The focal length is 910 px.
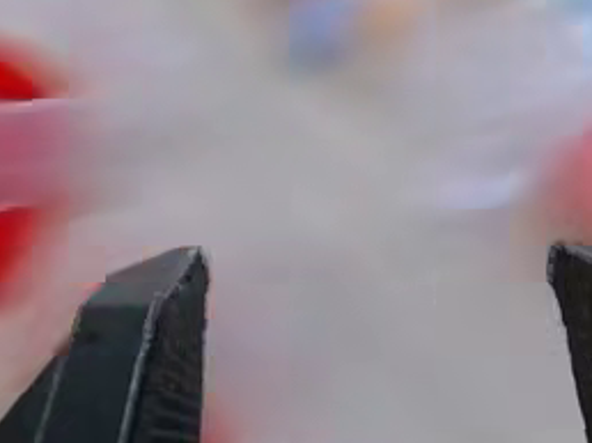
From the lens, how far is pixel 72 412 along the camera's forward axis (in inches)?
2.64

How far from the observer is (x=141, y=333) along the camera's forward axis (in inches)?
2.90

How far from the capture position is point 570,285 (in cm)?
9.6

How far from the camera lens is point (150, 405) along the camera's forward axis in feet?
0.230

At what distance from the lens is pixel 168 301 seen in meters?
0.079

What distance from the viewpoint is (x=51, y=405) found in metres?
0.068

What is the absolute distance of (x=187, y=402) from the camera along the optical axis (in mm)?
82
